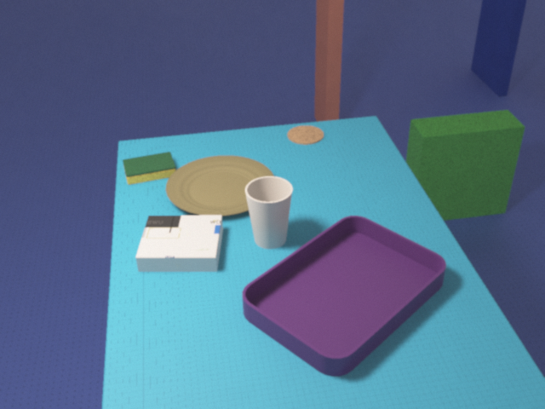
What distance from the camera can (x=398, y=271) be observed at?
112.1 centimetres

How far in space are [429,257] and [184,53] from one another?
10.614ft

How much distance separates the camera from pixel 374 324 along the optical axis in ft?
3.344

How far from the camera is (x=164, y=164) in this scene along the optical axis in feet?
4.539

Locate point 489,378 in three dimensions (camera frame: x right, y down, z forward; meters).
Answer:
(0.314, 0.252, 0.931)

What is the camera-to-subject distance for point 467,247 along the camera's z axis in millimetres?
2430

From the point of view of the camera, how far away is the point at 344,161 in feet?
4.686

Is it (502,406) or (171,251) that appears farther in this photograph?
(171,251)

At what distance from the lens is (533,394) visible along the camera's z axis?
907 mm

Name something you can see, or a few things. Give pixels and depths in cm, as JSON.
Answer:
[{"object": "box", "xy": [180, 244], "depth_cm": 114.6}, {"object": "plate", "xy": [215, 184], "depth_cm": 135.6}]

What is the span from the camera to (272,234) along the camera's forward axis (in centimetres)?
115.9

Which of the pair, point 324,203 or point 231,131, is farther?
point 231,131

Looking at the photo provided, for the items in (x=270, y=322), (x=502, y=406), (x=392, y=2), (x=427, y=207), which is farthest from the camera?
(x=392, y=2)

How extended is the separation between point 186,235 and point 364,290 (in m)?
0.336

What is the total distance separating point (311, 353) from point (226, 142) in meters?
0.694

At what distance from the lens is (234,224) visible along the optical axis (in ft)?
4.091

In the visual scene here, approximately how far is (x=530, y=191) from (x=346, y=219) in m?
1.813

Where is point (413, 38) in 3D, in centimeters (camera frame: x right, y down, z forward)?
(91.7, -107.7, 417.5)
